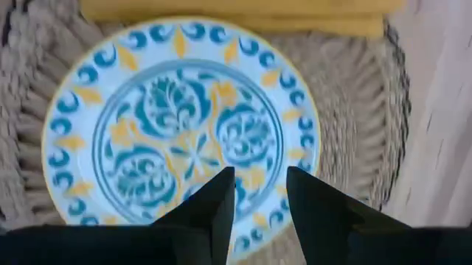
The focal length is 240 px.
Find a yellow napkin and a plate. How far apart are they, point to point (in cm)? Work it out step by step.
Yellow napkin: at (341, 17), depth: about 19.8 cm
Plate: at (182, 101), depth: about 17.9 cm
Offset across the image: about 14.7 cm
Depth offset = 19.8 - 17.9 = 1.9 cm
Straight-line distance = sqrt(offset across the image^2 + depth offset^2) = sqrt(14.7^2 + 1.9^2) = 14.8 cm
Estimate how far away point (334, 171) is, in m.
0.24
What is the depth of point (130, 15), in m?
0.16
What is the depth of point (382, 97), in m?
0.23
